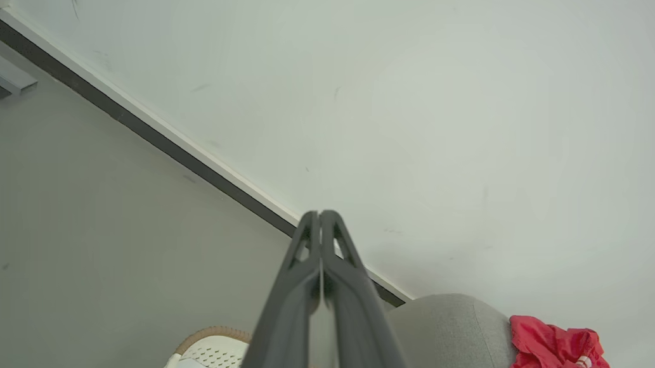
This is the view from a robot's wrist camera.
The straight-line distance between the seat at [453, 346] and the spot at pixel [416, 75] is 49.7 centimeters.
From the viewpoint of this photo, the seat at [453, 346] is 54.1 centimeters away.
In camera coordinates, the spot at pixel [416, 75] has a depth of 58.4 centimeters.
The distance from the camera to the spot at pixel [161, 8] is 53.1 centimeters.
